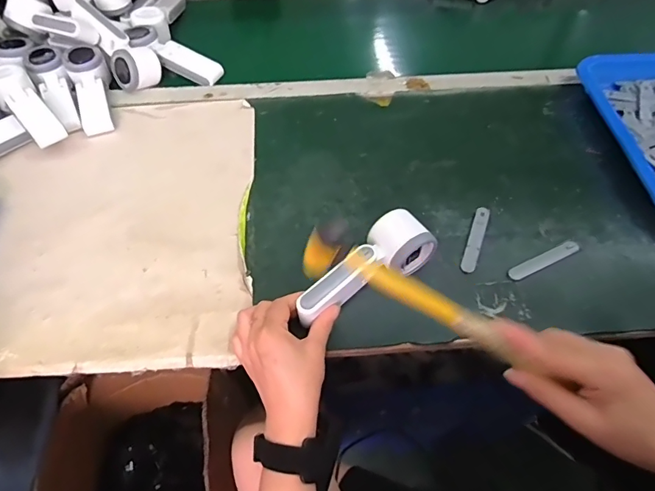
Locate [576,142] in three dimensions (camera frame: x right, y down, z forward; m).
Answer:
(0.342, -0.142, 0.628)

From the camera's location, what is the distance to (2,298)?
0.462 metres

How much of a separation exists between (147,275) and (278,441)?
238 mm

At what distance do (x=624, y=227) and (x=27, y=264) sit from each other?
69.3cm

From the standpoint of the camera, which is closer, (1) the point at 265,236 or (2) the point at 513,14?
(1) the point at 265,236

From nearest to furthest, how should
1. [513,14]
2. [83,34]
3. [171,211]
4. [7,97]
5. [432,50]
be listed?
[171,211] → [7,97] → [83,34] → [513,14] → [432,50]

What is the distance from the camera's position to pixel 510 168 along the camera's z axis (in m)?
0.591

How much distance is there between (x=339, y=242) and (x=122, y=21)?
0.559 meters

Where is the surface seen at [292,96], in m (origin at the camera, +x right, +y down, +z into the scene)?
(-0.055, -0.228, 0.669)

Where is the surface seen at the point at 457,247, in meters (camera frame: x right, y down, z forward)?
(0.151, 0.002, 0.523)

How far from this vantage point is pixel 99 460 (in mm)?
818

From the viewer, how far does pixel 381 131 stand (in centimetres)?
63.9

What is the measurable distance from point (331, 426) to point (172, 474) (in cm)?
65.4

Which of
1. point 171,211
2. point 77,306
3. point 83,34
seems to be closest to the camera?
point 77,306

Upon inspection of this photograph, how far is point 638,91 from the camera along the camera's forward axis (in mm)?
652

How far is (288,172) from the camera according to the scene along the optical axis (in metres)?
0.582

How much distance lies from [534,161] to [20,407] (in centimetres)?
78.8

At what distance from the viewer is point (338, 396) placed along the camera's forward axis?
82.2 centimetres

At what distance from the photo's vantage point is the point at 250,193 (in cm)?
55.6

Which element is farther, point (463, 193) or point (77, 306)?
point (463, 193)

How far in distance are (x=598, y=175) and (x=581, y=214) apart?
0.233ft

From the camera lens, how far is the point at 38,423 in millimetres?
615

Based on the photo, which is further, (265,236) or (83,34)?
(83,34)
